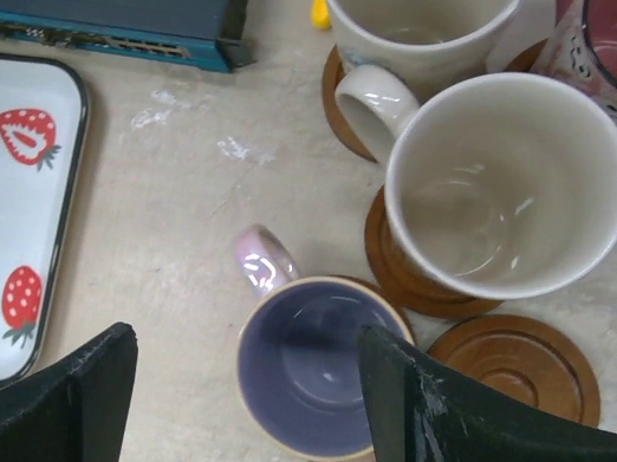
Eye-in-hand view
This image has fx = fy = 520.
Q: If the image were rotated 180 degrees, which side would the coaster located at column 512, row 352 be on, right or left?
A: left
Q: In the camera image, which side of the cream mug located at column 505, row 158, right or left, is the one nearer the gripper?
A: left
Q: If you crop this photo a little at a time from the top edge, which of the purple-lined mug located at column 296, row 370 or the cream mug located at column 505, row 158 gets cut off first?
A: the cream mug
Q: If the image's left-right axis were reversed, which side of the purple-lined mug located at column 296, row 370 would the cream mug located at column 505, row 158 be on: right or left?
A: left
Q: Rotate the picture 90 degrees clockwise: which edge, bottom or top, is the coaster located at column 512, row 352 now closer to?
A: bottom
